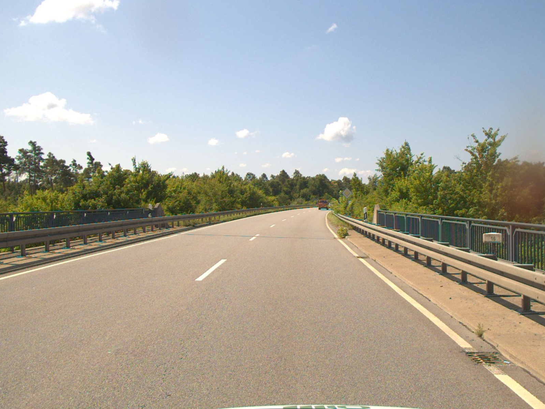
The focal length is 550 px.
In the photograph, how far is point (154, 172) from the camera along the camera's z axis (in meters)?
43.7

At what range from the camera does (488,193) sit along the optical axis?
2921 cm

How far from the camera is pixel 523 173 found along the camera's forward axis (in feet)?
102

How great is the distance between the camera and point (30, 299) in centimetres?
864

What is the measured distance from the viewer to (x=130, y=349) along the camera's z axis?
580 cm

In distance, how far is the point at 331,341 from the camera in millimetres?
6092

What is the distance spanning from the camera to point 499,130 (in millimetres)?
30529

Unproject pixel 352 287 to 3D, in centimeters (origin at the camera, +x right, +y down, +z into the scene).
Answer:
(147, 146, 1007)

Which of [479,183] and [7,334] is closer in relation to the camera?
[7,334]

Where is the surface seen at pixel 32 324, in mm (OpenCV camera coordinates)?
(-2973, 1416, 6965)

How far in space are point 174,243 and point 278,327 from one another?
46.2ft

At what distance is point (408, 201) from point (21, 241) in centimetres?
2838

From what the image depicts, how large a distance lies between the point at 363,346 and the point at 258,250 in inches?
470

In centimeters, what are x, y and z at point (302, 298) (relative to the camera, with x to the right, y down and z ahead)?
(49, 145, 898)

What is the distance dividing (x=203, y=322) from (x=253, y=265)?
21.5 ft

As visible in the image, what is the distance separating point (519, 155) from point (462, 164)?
3.09 metres

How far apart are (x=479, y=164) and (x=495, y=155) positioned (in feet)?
4.11

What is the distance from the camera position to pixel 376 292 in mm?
9525

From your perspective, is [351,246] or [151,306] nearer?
[151,306]

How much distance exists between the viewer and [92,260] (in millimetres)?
14283

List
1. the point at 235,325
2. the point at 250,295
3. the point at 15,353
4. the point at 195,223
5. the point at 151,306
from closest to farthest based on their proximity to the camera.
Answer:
the point at 15,353 < the point at 235,325 < the point at 151,306 < the point at 250,295 < the point at 195,223

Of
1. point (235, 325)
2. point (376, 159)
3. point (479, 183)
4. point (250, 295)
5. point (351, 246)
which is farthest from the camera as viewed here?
point (376, 159)

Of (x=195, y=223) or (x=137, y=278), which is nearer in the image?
(x=137, y=278)
